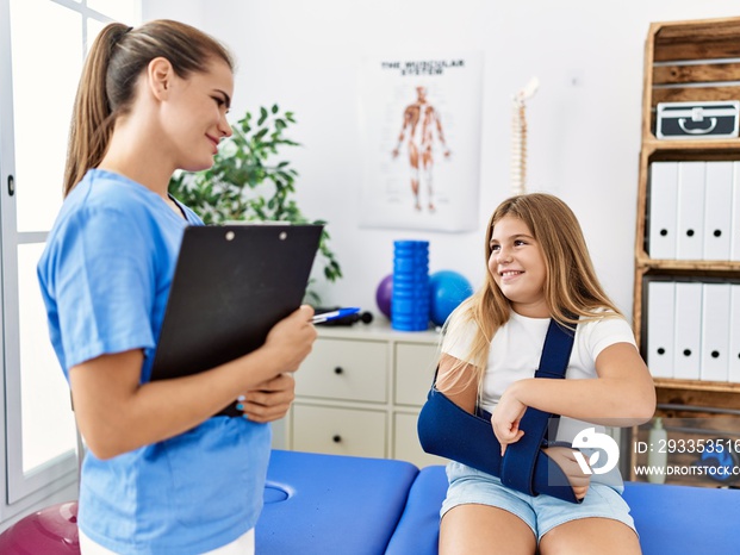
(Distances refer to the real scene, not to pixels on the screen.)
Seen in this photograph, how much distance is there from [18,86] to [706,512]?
2.07 m

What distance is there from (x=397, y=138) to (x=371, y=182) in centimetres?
21

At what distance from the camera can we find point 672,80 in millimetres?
2688

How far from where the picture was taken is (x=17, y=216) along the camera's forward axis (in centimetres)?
205

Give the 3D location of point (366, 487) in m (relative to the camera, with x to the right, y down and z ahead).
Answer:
(-0.01, 0.48, 1.63)

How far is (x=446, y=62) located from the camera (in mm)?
2930

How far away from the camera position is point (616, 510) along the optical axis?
1340 mm

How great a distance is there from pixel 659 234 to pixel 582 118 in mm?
614

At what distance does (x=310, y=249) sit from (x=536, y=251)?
0.72 metres

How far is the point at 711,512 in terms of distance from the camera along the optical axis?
1511 millimetres

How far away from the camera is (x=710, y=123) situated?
2442mm

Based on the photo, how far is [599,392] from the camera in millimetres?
1333

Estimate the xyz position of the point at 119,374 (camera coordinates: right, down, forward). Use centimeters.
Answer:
(-27, 10, 76)

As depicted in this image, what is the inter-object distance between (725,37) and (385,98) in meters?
1.29

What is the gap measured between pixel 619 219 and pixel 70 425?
7.00 feet

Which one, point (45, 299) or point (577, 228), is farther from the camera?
point (577, 228)

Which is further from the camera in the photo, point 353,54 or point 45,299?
point 353,54

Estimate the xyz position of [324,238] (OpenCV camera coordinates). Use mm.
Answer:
(-191, -164, 3029)

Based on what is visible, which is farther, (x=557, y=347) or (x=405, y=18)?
(x=405, y=18)

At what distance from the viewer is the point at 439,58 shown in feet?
9.64

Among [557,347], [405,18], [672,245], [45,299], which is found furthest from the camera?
[405,18]

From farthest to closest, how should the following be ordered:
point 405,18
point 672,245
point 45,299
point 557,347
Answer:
point 405,18
point 672,245
point 557,347
point 45,299

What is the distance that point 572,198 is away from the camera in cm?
284
